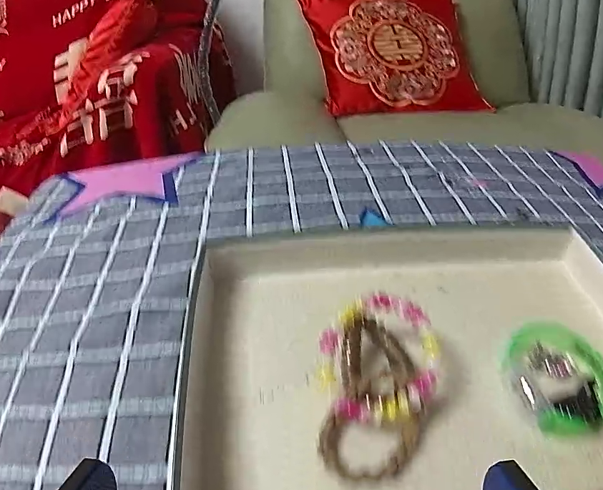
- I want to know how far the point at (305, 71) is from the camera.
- The depth is 1.078 meters.
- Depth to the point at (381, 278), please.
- Its depth is about 0.304 meters.
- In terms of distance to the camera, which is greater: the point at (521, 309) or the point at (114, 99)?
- The point at (114, 99).
